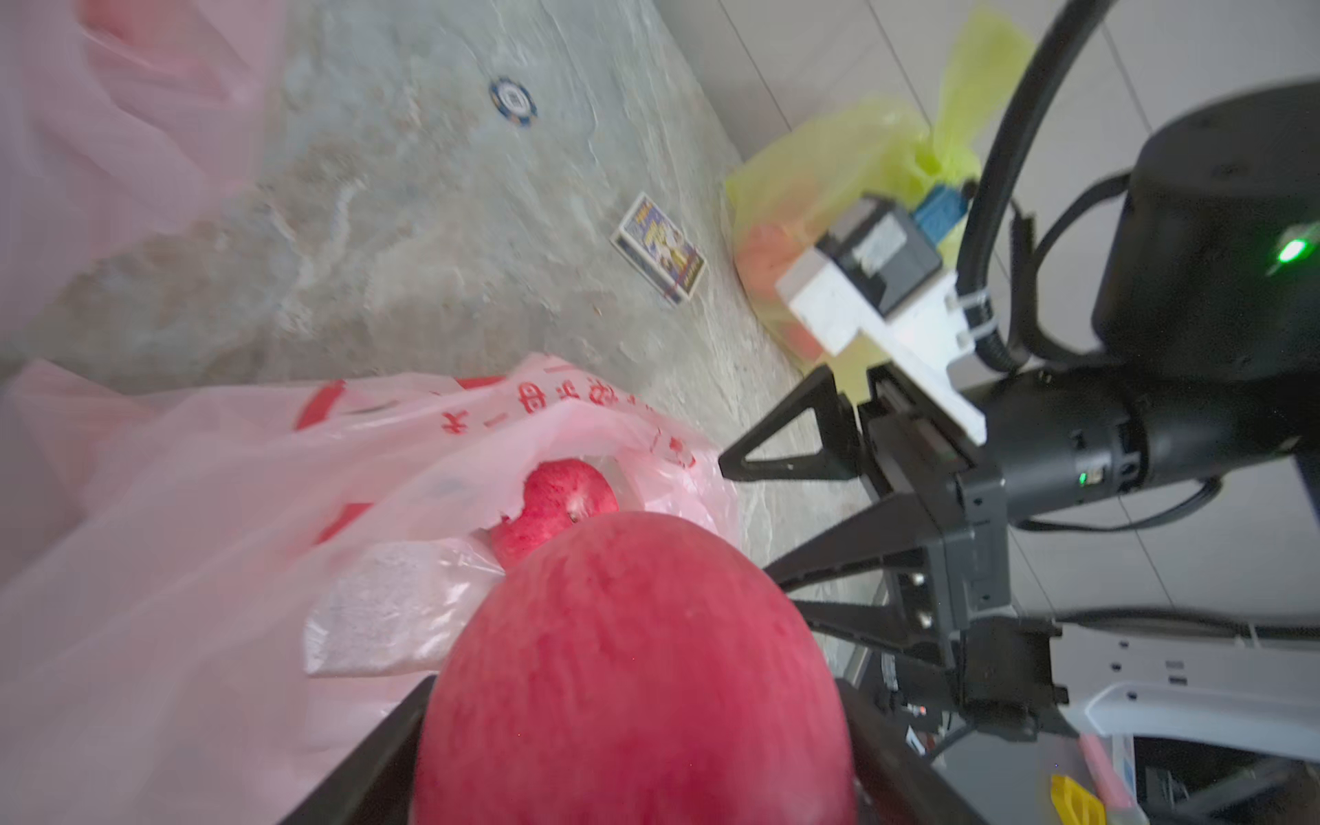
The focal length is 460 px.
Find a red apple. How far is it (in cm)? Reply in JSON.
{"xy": [634, 694], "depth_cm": 6.4}
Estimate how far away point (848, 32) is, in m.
0.491
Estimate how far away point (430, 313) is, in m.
0.297
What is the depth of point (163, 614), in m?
0.199
